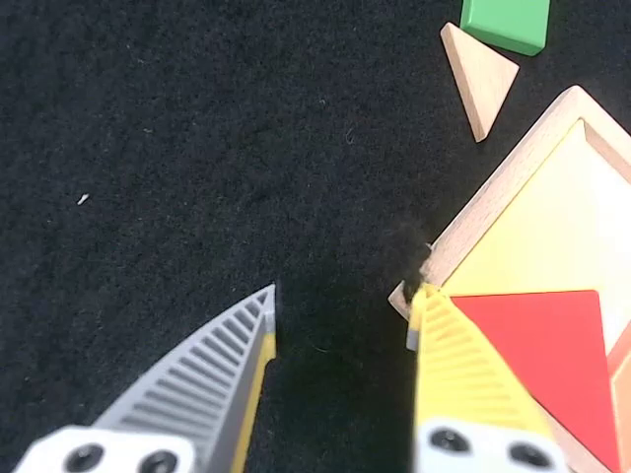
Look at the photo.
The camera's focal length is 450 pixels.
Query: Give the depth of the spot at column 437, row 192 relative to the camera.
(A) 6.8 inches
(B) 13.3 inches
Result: A
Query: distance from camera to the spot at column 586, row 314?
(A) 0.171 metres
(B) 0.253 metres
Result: A
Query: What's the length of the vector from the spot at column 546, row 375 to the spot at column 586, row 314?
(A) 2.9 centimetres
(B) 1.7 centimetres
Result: A
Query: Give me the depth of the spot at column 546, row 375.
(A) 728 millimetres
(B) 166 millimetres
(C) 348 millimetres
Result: B
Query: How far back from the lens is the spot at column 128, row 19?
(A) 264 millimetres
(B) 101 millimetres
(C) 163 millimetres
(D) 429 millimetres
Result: C
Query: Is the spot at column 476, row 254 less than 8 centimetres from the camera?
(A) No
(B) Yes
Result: A
